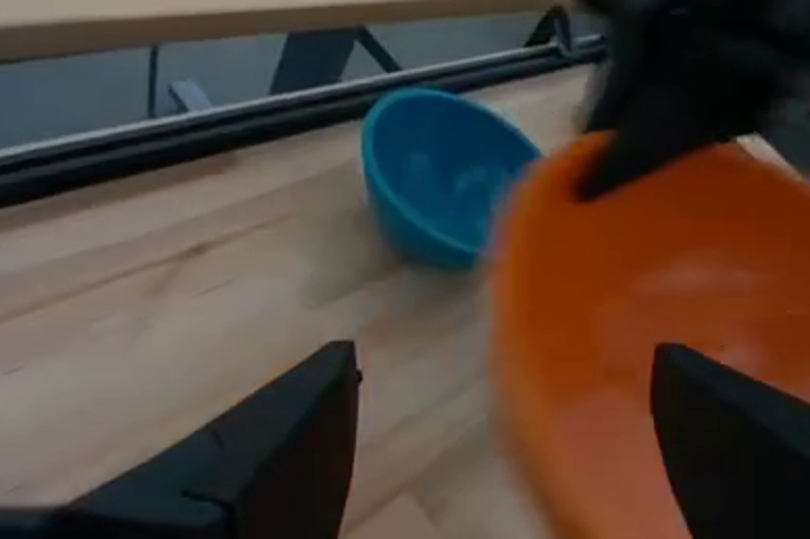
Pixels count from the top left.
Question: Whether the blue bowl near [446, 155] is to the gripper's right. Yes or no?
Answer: No.

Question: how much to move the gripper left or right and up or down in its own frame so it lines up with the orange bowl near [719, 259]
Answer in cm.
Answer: Right by 10.4 centimeters, down by 4.5 centimeters.

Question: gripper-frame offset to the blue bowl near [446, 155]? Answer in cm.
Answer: Left by 2.1 centimeters, down by 4.3 centimeters, forward by 41.3 centimeters.

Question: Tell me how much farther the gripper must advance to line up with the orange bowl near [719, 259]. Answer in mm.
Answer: 184 millimeters.

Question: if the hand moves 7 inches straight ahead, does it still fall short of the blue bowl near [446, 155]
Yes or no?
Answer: Yes.

